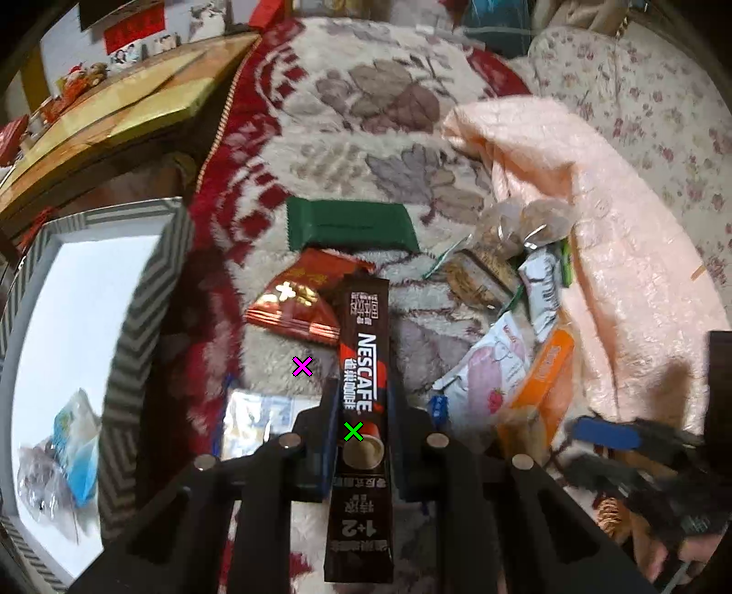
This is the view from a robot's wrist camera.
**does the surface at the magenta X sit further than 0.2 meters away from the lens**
No

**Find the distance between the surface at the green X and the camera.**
0.102 meters

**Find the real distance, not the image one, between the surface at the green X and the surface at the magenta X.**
0.058 meters

